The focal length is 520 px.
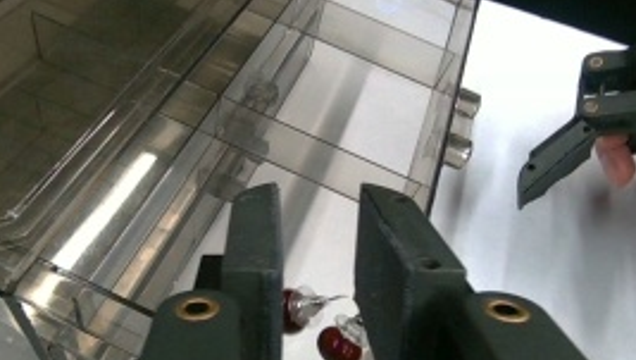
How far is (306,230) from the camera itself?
24.1cm

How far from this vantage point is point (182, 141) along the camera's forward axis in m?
0.14

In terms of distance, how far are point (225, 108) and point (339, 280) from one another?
0.328ft

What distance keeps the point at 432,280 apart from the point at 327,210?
0.18 m

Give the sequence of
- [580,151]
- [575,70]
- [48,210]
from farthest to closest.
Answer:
[575,70] → [580,151] → [48,210]

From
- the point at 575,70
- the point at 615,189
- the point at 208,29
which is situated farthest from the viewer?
the point at 575,70

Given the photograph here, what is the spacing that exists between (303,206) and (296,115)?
0.194 feet

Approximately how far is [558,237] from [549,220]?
0.01 metres

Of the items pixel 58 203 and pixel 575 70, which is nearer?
pixel 58 203

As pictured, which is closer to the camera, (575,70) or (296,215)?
(296,215)

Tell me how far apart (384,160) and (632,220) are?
140mm

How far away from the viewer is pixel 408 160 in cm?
28.4

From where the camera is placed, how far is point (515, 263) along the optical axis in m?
0.26

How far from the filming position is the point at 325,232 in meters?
0.24

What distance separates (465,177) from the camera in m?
0.29

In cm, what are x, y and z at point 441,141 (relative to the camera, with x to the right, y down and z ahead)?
(3.4, -1.0, 14.6)

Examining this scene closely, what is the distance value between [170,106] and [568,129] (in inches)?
6.72

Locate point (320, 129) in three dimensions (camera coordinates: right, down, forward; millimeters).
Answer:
(1, -27, 283)

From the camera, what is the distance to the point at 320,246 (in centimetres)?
23.7

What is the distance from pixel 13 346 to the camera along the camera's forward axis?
0.11m

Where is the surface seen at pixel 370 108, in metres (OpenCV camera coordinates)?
(0.029, -0.041, 0.302)

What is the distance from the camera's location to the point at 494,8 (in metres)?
0.41

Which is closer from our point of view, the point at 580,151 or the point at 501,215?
the point at 580,151
